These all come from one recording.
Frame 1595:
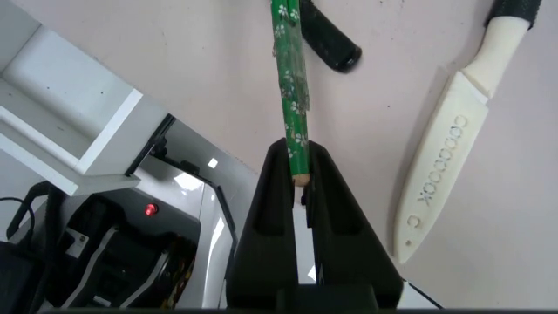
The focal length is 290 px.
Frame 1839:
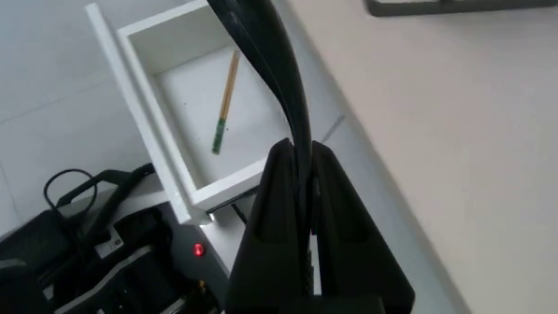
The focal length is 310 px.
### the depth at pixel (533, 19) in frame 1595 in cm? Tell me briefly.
23 cm or so.

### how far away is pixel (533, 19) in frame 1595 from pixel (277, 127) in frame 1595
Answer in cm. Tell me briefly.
Somewhere around 23 cm.

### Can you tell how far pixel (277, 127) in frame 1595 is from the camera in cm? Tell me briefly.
About 25 cm.

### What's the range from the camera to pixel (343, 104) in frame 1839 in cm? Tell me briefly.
Approximately 32 cm.

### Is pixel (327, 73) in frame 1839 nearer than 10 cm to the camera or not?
nope

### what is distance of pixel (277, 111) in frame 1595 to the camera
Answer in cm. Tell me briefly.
Roughly 25 cm from the viewpoint.

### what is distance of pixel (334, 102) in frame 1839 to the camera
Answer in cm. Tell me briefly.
I'd estimate 32 cm.

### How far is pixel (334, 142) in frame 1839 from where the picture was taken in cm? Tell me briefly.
Pixel (334, 142) in frame 1839 sits about 32 cm away.

